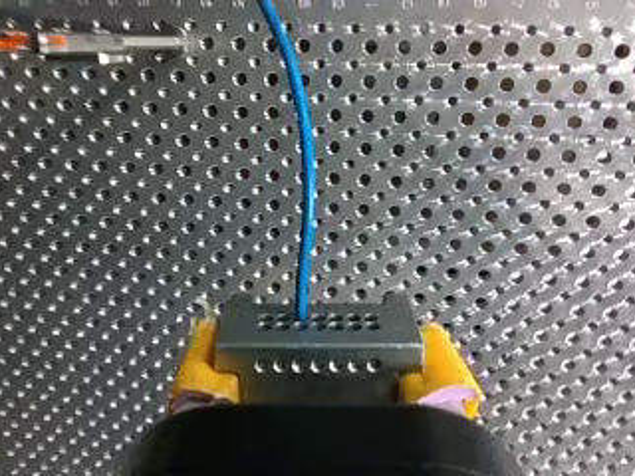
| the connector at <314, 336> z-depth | 12.7 centimetres |
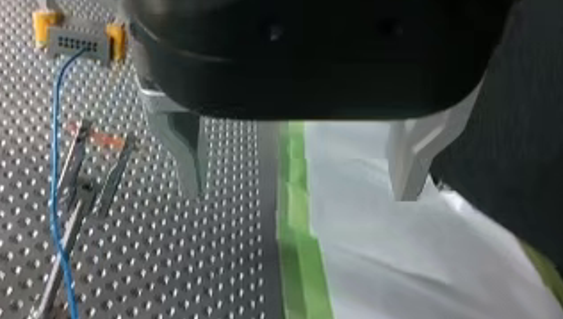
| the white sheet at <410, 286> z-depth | 61.1 centimetres |
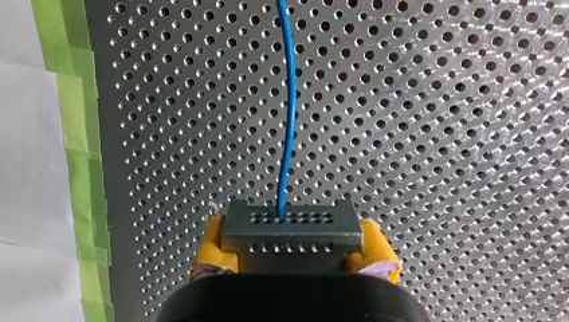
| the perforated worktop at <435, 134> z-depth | 37.0 centimetres |
